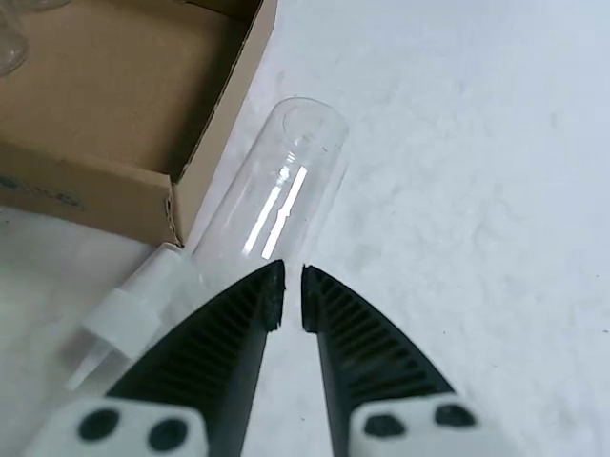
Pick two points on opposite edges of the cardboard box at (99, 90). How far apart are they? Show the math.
Actual span: about 10.5 cm
Edges: (17, 69), (232, 126)
Span in the image = sqrt((232 - 17)^2 + (126 - 69)^2) = 222 px
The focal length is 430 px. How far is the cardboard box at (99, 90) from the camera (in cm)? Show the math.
Depth = focal length * actual span / span in the image = 430 * 10.5 / 222 = 20.3 cm
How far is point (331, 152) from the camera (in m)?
0.21
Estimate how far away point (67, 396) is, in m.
0.15
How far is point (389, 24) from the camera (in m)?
0.27
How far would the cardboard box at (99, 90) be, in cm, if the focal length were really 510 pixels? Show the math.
Depth = focal length * actual span / span in the image = 510 * 10.5 / 222 = 24.1 cm
